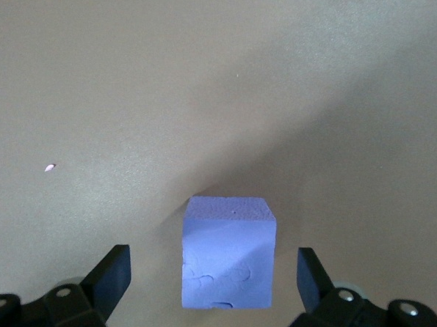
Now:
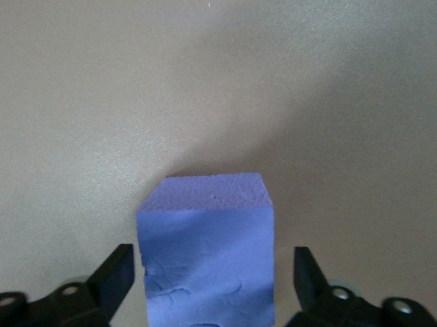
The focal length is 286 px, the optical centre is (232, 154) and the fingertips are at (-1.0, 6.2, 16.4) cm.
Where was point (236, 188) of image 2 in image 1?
[249, 207]
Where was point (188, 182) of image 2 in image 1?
[211, 201]
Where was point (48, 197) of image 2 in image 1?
[97, 206]
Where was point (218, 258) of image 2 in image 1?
[236, 254]
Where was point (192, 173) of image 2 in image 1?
[212, 193]
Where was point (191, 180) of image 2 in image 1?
[213, 199]
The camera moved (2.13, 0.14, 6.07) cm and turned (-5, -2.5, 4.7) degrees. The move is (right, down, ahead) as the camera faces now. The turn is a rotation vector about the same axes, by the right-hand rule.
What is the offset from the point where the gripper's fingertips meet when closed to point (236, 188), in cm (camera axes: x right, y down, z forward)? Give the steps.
Match in image 1: (249, 207)
Lens distortion: small
With the camera's turn undone = (249, 207) rotated by (5, 2.5, -4.7) degrees = (265, 180)
Disparity in x = 265 - 236 = 29 px
Pixels from centre = 265 - 232 = 33 px
Depth = (focal length × move right - pixels from centre × move ahead) / disparity = (286 × 2.13 - 33 × 6.07) / 29 = (609.18 - 200.31) / 29 = 408.87 / 29 = 14.1 cm
Right of the camera = (x - centre x) × depth / focal length = (236 - 232) × 14.1 / 286 = 0.2 cm
Down from the camera = (y - centre y) × depth / focal length = (188 - 154) × 14.1 / 286 = 1.7 cm
From the fingertips = (right, down, depth) - fingertips = (0.2, 1.7, 14.1) - (-1.0, 6.2, 16.4) = (1.2, -4.5, -2.3) cm
Is that point where the fingertips would close? no
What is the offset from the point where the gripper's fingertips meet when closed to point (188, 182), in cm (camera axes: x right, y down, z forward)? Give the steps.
Match in image 1: (211, 201)
Lens distortion: small
With the camera's turn undone = (211, 201) rotated by (5, 2.5, -4.7) degrees = (227, 177)
Disparity in x = 227 - 188 = 39 px
Pixels from centre = 227 - 232 = -5 px
Depth = (focal length × move right - pixels from centre × move ahead) / disparity = (286 × 2.13 - (-5) × 6.07) / 39 = (609.18 - (-30.35)) / 39 = 639.53 / 39 = 16.4 cm
Right of the camera = (x - centre x) × depth / focal length = (188 - 232) × 16.4 / 286 = -2.5 cm
Down from the camera = (y - centre y) × depth / focal length = (182 - 154) × 16.4 / 286 = 1.6 cm
From the fingertips = (right, down, depth) - fingertips = (-2.5, 1.6, 16.4) - (-1.0, 6.2, 16.4) = (-1.5, -4.6, 0.0) cm
Is that point where the fingertips would close? no
